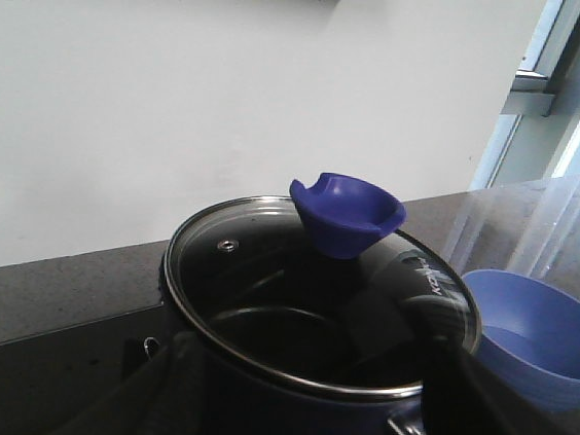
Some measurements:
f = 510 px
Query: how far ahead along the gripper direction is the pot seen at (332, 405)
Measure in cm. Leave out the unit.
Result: 7
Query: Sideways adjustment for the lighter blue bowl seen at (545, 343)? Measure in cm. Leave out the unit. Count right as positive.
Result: +23
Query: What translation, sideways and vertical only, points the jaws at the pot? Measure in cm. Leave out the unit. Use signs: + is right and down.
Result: [+1, +7]
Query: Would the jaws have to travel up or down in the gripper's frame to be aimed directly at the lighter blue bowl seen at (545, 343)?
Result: down
